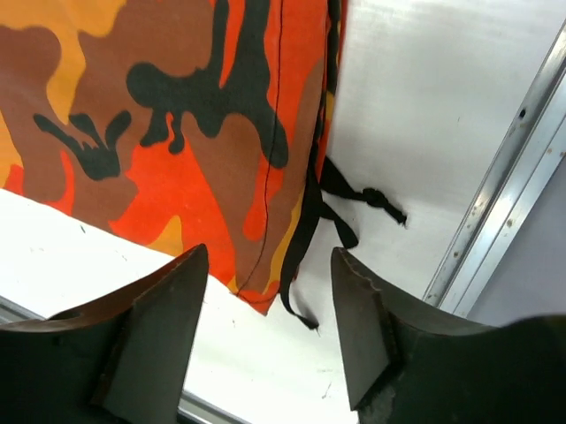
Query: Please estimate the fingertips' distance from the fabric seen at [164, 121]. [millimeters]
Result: 123 millimeters away.
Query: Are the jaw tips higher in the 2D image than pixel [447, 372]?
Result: Yes.
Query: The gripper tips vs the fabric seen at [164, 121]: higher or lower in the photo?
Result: The gripper tips are lower in the photo.
